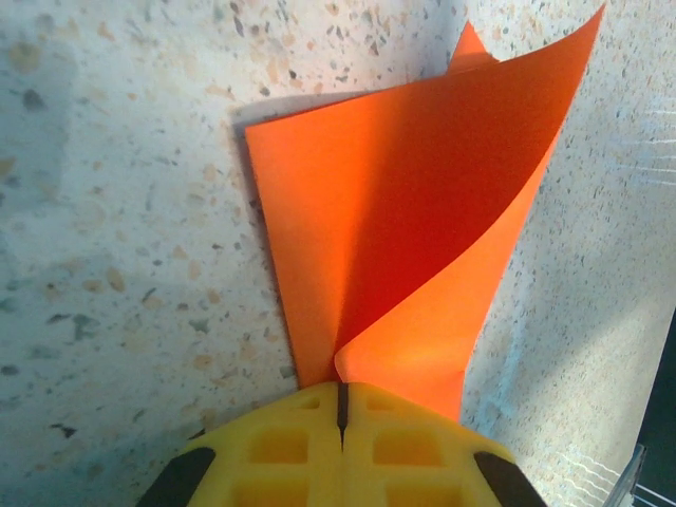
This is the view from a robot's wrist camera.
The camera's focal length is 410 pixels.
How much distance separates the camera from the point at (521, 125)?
The camera is 3 in from the point at (521, 125).
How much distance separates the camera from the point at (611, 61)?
The camera is 7 in from the point at (611, 61).
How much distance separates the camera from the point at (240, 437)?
The camera is 3 in from the point at (240, 437).
